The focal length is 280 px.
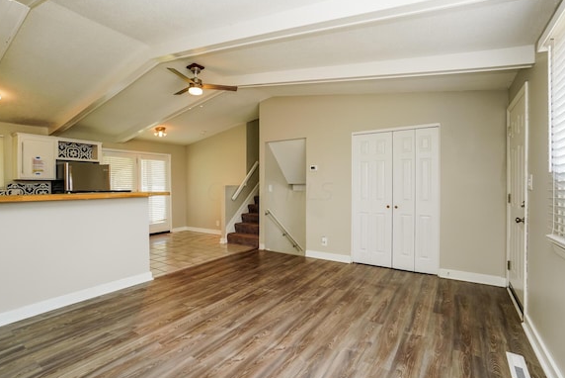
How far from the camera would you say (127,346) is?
2.08 meters

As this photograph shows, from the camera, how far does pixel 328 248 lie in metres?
4.69

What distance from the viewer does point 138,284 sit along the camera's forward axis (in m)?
3.39

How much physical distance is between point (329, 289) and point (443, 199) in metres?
1.95

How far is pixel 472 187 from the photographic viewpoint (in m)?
3.67

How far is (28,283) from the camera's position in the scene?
2.51 m

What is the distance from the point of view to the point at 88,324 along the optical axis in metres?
2.41

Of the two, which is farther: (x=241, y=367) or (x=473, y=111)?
(x=473, y=111)

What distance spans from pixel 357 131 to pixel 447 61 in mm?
1724

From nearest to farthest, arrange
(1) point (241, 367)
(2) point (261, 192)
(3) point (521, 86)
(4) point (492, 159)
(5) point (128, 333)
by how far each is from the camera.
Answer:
(1) point (241, 367) → (5) point (128, 333) → (3) point (521, 86) → (4) point (492, 159) → (2) point (261, 192)

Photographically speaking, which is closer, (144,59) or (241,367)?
(241,367)

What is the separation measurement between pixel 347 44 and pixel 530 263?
2.50 metres

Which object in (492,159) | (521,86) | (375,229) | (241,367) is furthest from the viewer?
(375,229)

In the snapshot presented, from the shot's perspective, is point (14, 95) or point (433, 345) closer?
point (433, 345)

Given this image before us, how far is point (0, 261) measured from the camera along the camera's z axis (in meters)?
2.35

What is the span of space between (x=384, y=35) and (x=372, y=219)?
2.62 meters

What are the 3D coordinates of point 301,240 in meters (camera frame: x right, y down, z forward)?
(0.34, 0.96, 5.19)

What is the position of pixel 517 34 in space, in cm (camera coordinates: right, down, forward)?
(182, -120, 228)

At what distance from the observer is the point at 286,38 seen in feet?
7.89

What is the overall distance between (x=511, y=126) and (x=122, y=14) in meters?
4.11

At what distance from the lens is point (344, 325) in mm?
2508

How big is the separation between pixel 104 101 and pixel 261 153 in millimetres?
2664

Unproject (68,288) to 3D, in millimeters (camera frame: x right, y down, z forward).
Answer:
(-2203, 1022, 2785)
